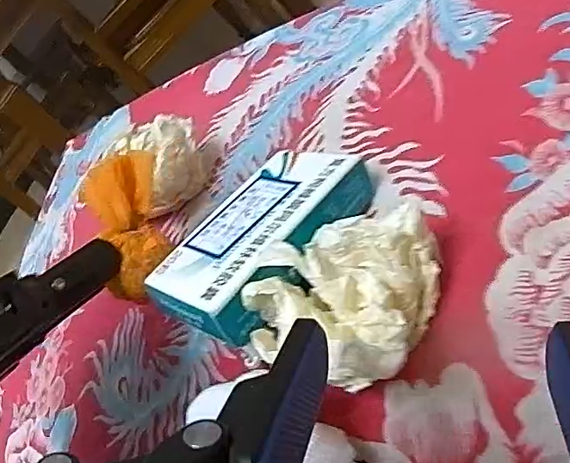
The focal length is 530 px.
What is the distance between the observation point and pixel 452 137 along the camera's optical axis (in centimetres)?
21.0

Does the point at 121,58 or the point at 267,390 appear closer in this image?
the point at 267,390

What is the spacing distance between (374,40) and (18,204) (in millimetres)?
1443

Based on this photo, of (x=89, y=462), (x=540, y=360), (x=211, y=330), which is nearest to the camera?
(x=540, y=360)

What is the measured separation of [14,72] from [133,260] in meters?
2.18

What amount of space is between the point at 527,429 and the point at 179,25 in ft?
3.68

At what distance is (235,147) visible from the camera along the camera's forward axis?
0.30 meters

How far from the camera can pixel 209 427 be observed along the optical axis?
86mm

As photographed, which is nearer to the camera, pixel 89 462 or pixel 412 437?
pixel 412 437

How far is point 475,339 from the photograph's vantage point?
0.16 m

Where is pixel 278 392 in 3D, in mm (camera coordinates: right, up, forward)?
(-2, -30, 96)

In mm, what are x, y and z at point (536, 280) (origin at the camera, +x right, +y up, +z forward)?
(80, -17, 156)

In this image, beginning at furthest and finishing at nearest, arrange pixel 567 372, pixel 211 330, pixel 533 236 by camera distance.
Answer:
pixel 211 330 → pixel 533 236 → pixel 567 372

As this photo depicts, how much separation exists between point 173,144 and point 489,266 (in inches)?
6.96

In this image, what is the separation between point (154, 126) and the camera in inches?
11.00

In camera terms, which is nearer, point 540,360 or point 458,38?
point 540,360

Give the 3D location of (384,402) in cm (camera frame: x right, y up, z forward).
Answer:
(3.1, -5.8, 17.1)

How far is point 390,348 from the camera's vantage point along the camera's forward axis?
0.502 ft

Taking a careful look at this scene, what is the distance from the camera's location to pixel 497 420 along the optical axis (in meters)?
0.14

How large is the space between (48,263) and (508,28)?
14.40 inches

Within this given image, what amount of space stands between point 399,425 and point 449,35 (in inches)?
7.39

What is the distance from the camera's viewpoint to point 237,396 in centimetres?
9.7

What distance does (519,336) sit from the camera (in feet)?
0.50
